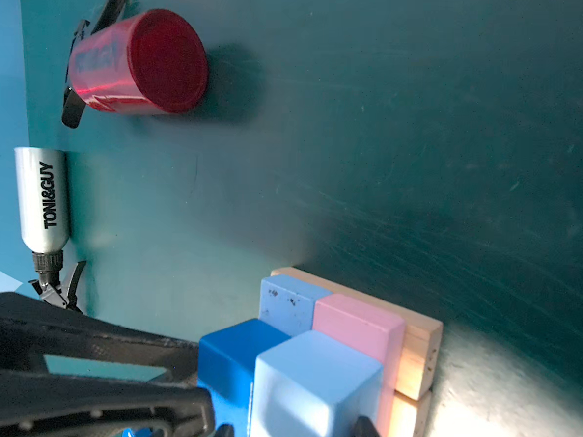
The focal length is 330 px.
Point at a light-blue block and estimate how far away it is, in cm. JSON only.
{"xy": [319, 383], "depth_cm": 9.2}
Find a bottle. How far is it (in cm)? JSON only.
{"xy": [41, 162], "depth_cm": 36.7}
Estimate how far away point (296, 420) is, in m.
0.091
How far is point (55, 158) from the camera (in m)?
0.379
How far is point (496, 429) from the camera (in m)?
0.112
